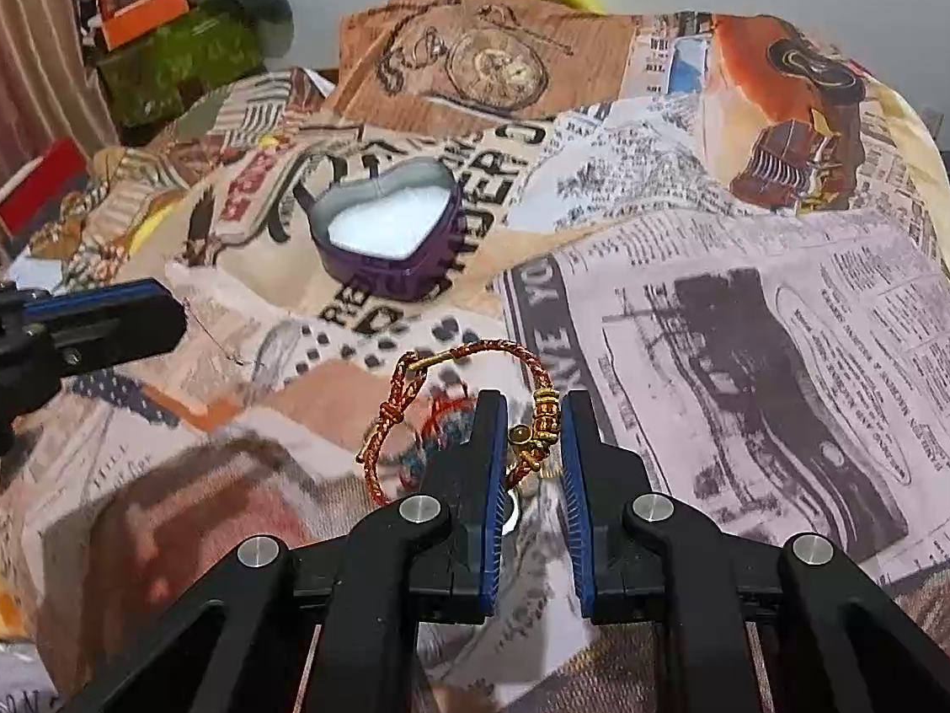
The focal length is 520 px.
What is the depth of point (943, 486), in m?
0.168
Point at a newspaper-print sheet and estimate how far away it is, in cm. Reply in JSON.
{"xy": [795, 375], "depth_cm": 22.4}
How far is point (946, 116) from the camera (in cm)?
117.9
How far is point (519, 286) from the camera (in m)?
0.251
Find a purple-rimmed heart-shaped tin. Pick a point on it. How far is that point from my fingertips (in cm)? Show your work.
Where the fingertips would meet: at (527, 423), depth ~ 12.9 cm
Purple-rimmed heart-shaped tin: at (402, 280), depth ~ 29.7 cm
Forward = object depth - fingertip depth = 29.7 - 12.9 = 16.8 cm
Right of the fingertips ~ -7.1 cm
Down from the fingertips ~ -3.6 cm
Straight-line distance = sqrt(forward**2 + right**2 + down**2) = sqrt(16.8**2 + (-7.1)**2 + (-3.6)**2) = 18.6 cm
